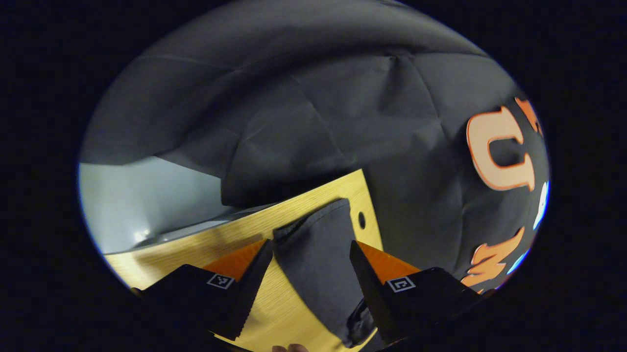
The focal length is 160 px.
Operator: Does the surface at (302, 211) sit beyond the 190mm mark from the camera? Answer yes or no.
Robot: Yes
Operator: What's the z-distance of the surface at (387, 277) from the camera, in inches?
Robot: 2.9in
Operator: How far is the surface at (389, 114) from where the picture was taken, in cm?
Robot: 46.2cm
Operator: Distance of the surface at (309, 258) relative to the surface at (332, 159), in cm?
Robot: 47.1cm
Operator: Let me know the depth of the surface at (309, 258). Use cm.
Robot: 21.7cm
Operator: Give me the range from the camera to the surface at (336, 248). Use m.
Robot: 0.282m
